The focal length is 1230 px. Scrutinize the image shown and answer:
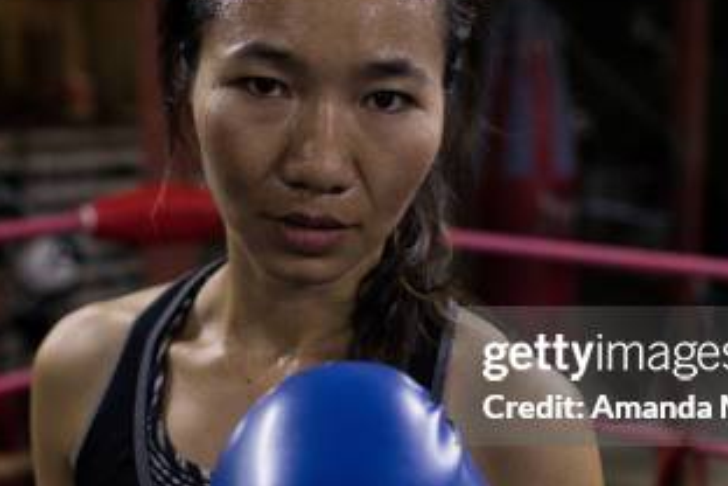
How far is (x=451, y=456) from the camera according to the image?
824 mm

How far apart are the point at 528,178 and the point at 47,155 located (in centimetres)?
266

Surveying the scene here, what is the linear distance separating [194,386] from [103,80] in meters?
5.45

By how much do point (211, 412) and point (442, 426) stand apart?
30 cm

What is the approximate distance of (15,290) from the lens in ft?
13.7

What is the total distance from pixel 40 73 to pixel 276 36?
521 centimetres

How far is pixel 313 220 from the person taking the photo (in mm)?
903

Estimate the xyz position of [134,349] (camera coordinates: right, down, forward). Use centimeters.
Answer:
(-21, 10, 113)

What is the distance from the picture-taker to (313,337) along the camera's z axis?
3.53 feet

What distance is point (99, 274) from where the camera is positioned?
21.1ft

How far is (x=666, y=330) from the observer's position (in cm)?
154

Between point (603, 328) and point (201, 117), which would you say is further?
point (603, 328)

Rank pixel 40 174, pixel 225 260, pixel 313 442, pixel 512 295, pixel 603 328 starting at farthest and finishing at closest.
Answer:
pixel 40 174, pixel 512 295, pixel 603 328, pixel 225 260, pixel 313 442

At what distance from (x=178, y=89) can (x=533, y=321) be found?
47 centimetres

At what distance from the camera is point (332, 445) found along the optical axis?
0.80 metres

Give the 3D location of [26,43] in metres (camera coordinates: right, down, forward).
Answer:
(-1.54, -0.91, 5.54)

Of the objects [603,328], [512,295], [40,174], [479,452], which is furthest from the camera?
[40,174]

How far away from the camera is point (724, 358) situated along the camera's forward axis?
153 centimetres

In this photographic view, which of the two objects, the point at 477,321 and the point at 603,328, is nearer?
the point at 477,321

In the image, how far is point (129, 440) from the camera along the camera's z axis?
106 cm

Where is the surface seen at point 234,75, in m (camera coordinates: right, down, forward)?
(-0.10, -0.12, 0.90)

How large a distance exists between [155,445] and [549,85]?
3825 millimetres
